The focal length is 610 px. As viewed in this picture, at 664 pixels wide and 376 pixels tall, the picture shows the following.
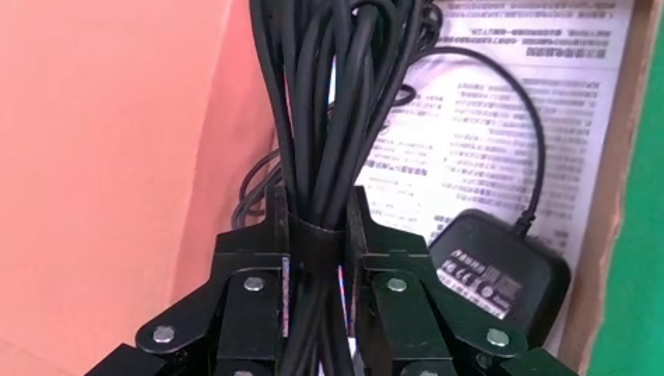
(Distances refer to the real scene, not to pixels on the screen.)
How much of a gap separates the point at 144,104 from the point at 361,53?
0.175m

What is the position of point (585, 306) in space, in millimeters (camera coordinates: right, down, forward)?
(93, 44, 233)

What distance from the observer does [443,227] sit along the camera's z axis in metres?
0.266

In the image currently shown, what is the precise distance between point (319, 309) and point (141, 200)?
16.0 centimetres

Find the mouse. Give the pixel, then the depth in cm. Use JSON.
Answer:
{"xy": [499, 281], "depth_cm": 24.0}

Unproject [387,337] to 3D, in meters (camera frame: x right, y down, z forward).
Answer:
(0.009, 0.026, 0.105)

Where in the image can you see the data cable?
(330,34)

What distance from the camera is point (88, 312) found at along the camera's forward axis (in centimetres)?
29.8

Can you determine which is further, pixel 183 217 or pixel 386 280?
pixel 183 217

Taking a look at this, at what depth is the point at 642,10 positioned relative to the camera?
0.233 m

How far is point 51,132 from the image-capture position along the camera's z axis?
31.9 cm

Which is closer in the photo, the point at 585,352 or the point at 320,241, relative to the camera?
the point at 320,241

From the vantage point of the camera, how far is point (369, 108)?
5.76 inches

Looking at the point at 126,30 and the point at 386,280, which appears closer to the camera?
the point at 386,280

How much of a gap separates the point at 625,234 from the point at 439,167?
0.076m

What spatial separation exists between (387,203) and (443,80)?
0.196 ft

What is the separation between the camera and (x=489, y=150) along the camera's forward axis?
0.852 ft

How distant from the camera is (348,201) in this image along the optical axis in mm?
156

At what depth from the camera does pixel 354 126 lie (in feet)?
0.482
